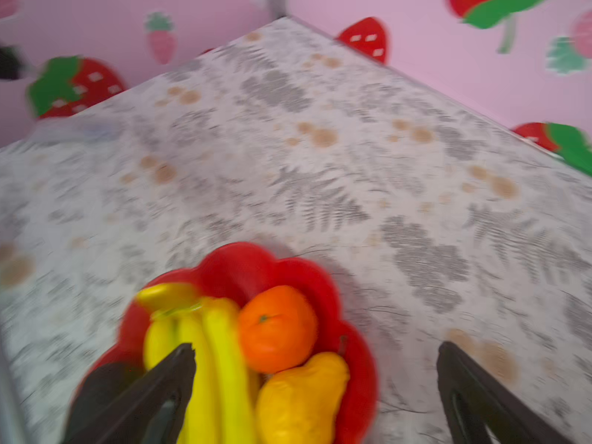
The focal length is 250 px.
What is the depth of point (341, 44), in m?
0.611
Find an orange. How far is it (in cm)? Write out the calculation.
Location: (277, 318)
Edge pixels: (239, 342), (316, 315)
Apparent size = √((316 − 239)² + (342 − 315)²) = 82 px
True size ≈ 7.1 cm
Depth = focal length × true size / apparent size = 250 × 7.1 / 82 = 21.6 cm
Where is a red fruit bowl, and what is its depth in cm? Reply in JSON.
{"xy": [240, 270], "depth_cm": 27.9}
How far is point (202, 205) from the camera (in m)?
0.365
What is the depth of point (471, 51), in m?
0.446
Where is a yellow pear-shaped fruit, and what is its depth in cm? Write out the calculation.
Location: (302, 395)
Edge pixels: (258, 397), (342, 397)
Apparent size = 342 − 258 = 84 px
True size ≈ 6.9 cm
Depth = focal length × true size / apparent size = 250 × 6.9 / 84 = 20.5 cm
